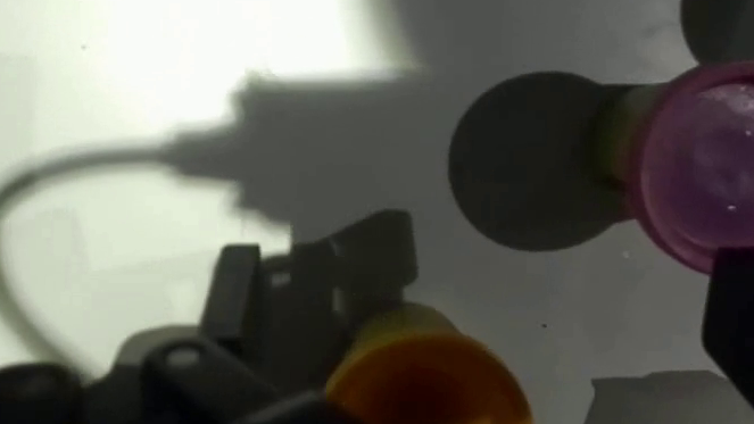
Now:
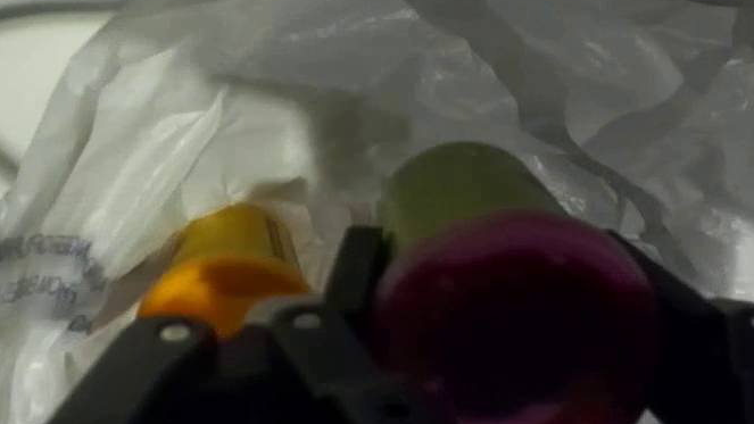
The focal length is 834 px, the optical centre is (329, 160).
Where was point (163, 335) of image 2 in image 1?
on the gripper
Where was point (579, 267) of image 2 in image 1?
moved
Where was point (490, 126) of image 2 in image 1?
out of view
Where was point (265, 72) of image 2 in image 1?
out of view
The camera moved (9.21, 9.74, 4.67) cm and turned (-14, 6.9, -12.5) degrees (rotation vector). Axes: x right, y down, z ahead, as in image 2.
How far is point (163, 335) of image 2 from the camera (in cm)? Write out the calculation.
Match in image 1: it moves with the camera, so can't triangulate
Depth ≈ 11.8 cm
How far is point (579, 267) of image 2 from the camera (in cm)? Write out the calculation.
Match in image 1: it moved, so can't triangulate
Depth ≈ 12.8 cm
